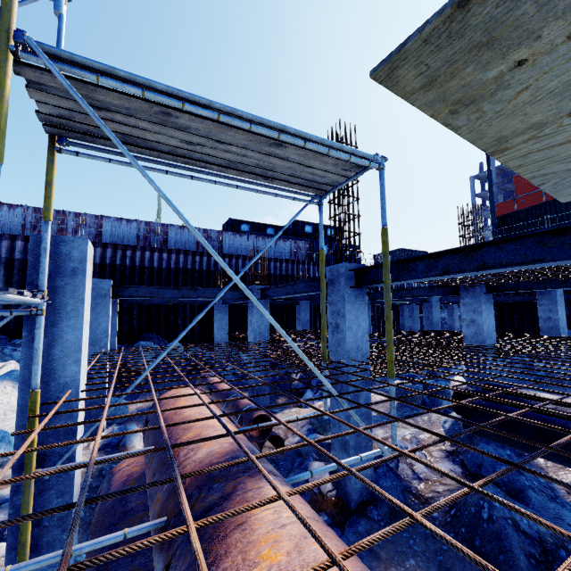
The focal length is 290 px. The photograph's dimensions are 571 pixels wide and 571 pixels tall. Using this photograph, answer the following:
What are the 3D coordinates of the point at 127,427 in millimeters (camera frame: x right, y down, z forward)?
(-4427, 3978, 7980)

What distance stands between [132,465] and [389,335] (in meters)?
4.69

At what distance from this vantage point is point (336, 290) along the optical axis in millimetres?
6105

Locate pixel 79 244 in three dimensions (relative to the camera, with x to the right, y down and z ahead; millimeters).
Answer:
(-2746, -554, 3812)

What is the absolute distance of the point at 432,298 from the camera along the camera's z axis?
14992 mm

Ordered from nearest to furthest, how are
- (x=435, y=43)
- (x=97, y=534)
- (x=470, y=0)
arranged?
(x=470, y=0)
(x=435, y=43)
(x=97, y=534)

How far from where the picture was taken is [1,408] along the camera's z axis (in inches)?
317

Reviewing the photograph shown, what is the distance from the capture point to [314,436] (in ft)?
22.6

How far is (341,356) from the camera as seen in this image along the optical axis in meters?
5.90

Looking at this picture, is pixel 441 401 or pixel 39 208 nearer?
pixel 441 401

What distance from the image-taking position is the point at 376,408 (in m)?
9.94

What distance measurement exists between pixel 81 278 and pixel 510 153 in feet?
15.0

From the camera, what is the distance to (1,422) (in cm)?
734

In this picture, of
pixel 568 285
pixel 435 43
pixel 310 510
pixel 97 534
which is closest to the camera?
pixel 435 43

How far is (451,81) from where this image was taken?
3.67 ft

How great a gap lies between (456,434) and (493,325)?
776cm

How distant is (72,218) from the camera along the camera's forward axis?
53.4 feet

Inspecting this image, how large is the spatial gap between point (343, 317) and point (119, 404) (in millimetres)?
4120

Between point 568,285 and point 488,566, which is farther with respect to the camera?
point 568,285

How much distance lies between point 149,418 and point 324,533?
3.83 m

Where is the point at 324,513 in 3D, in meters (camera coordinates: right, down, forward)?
(0.75, 4.38, 5.48)

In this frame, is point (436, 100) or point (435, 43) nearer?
point (435, 43)

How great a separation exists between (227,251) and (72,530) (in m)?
22.0
